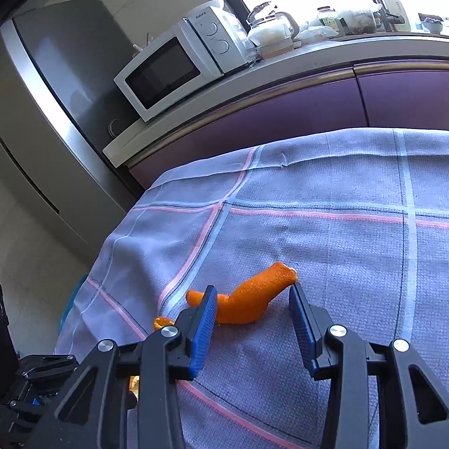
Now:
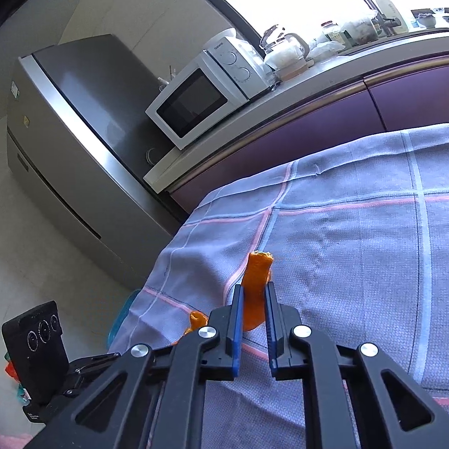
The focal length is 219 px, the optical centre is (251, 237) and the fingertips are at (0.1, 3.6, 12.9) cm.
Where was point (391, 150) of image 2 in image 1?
[380, 150]
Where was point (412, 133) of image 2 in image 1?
[407, 134]
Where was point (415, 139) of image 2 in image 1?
[410, 143]
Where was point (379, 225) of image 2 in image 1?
[353, 247]
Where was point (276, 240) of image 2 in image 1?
[222, 245]
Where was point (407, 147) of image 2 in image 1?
[399, 149]
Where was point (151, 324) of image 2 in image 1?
[89, 325]
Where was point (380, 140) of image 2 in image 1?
[367, 136]
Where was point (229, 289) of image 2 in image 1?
[165, 299]
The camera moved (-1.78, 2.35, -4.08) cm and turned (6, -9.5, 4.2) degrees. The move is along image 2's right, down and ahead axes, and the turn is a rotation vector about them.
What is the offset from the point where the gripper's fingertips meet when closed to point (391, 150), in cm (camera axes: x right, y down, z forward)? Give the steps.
In image 1: (380, 150)
Lens distortion: too large to triangulate
Depth ≈ 18.4 cm
Right of the camera ≈ 14.9 cm
Down from the camera ≈ -9.2 cm
Offset = (right, down, depth) - fingertips = (14.9, -9.2, 18.4) - (0.1, 3.6, 12.9) = (14.8, -12.8, 5.5) cm
If I closed now, would that point be between the fingertips? no
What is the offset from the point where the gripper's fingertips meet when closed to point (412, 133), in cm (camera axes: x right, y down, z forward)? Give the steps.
In image 1: (407, 134)
Lens distortion: too large to triangulate
Depth ≈ 17.1 cm
Right of the camera ≈ 17.6 cm
Down from the camera ≈ -11.4 cm
Offset = (right, down, depth) - fingertips = (17.6, -11.4, 17.1) - (0.1, 3.6, 12.9) = (17.5, -15.0, 4.2) cm
If I closed now, would that point be between the fingertips? no
